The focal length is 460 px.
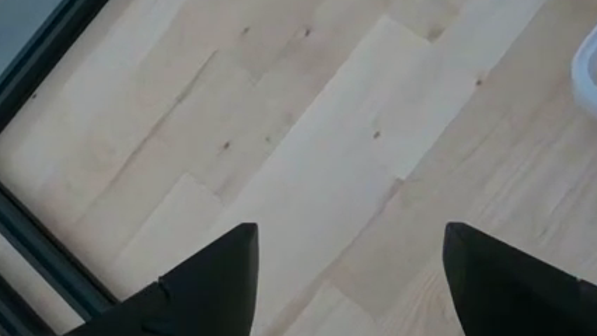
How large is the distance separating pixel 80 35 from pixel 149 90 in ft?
0.287

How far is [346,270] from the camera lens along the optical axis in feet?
1.077

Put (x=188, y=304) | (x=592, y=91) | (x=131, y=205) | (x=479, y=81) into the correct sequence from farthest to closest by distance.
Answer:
(x=131, y=205) > (x=479, y=81) > (x=592, y=91) > (x=188, y=304)

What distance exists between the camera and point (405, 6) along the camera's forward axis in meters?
0.351

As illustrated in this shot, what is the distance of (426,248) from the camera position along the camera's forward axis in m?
0.320

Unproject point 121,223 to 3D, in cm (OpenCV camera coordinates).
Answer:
(-14.2, 4.4, 36.8)

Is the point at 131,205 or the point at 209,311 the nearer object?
the point at 209,311

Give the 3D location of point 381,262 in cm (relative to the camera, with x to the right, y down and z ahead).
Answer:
(6.0, 6.8, 32.5)

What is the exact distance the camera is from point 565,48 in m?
0.324

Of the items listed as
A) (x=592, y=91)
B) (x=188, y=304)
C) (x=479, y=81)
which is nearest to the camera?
(x=188, y=304)

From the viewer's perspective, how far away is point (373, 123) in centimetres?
34.2

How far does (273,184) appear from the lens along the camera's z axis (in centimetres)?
34.9

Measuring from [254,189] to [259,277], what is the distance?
0.067 m

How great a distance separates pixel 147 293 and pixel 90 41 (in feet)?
1.272

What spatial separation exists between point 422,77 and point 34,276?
345 millimetres

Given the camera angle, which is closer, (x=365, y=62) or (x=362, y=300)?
(x=362, y=300)

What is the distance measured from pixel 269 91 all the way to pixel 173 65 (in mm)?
88

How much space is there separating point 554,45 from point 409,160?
136 mm

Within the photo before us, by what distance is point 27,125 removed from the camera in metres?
0.399

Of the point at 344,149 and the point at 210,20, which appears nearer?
the point at 344,149

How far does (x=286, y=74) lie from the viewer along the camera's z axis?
36.1 cm

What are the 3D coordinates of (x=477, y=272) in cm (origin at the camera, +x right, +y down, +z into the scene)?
(3.5, 2.0, 8.7)

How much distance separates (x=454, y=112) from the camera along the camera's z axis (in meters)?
0.331
